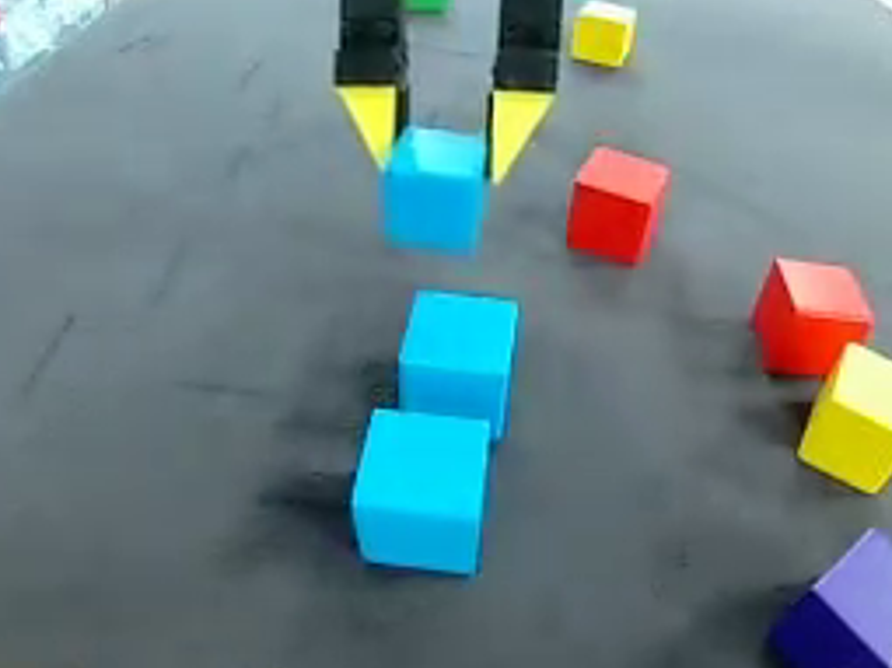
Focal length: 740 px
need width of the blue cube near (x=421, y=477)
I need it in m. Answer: 0.031
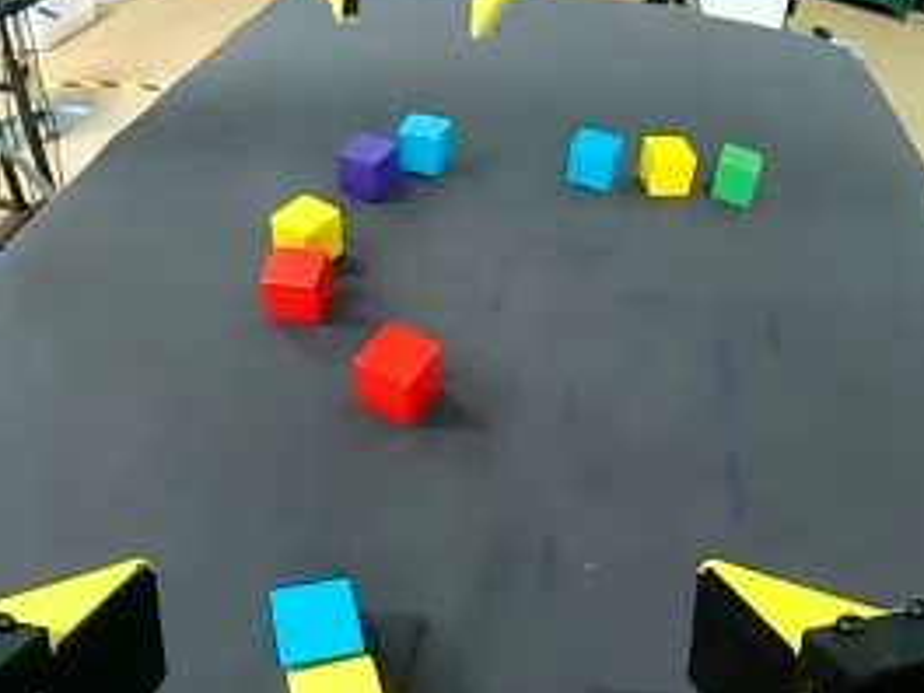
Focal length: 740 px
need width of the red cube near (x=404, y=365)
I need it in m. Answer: 0.041
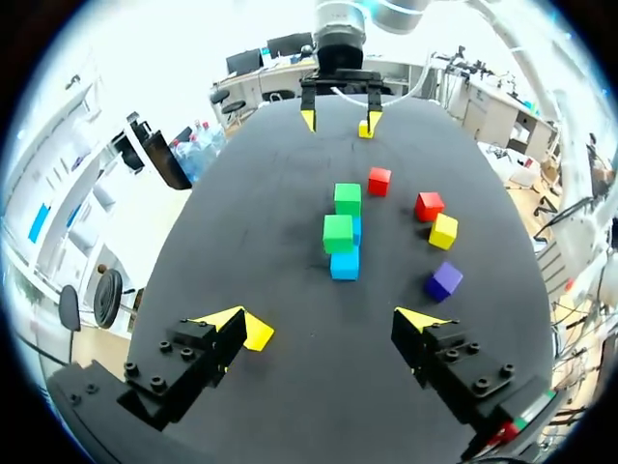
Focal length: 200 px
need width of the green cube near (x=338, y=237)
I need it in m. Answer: 0.030
